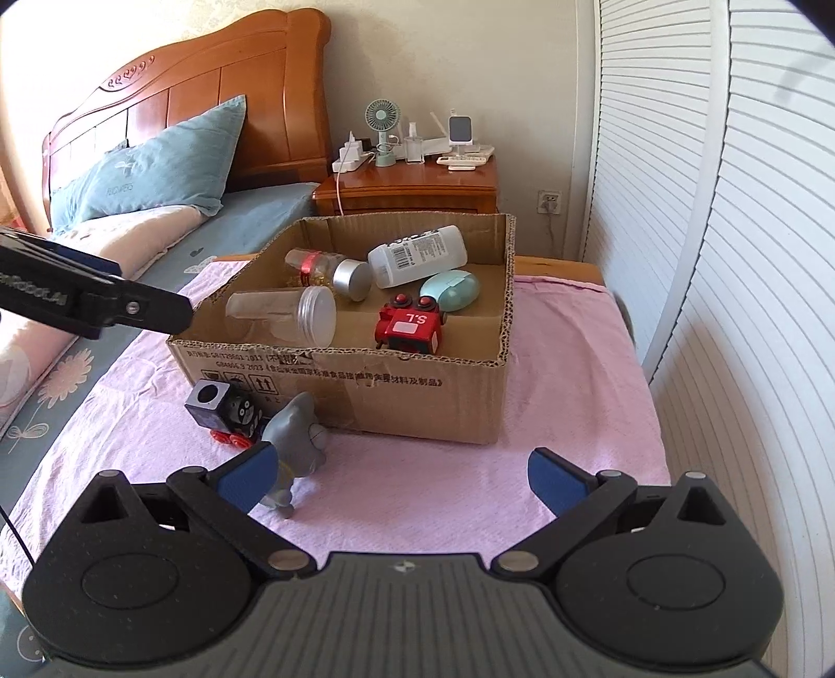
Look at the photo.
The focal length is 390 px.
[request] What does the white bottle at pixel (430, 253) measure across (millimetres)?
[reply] 42 mm.
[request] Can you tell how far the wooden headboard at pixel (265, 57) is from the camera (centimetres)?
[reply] 88.1 cm.
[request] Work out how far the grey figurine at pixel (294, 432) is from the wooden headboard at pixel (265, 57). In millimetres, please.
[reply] 1235 mm.
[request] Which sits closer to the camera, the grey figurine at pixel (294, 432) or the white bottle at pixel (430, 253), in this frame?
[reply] The grey figurine.
